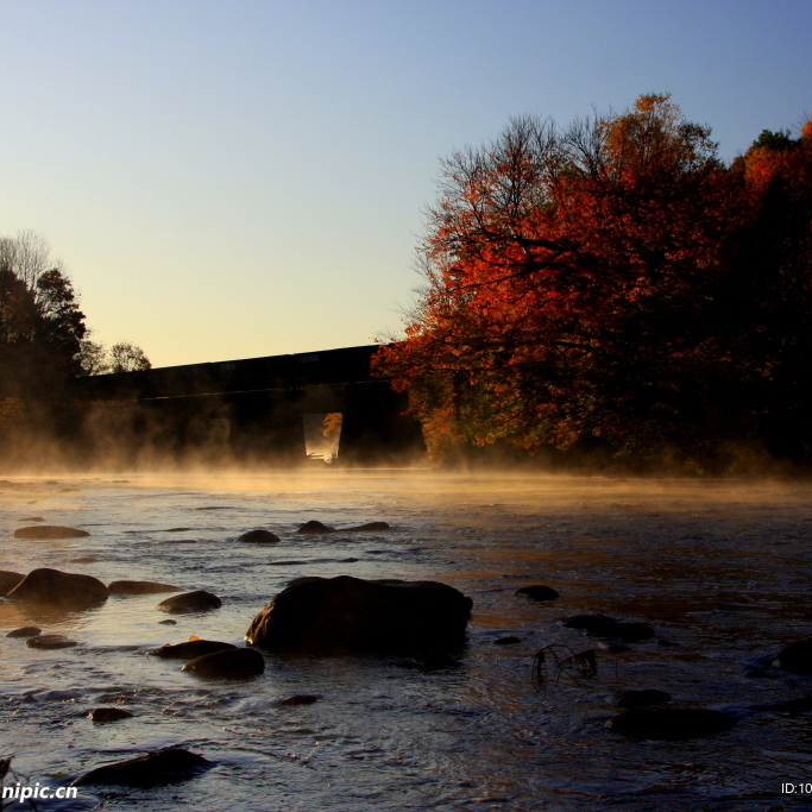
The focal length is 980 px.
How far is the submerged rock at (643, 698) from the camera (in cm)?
510.2
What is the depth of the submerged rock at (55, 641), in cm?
655.3
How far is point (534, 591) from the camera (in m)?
8.367
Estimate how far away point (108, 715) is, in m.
4.832
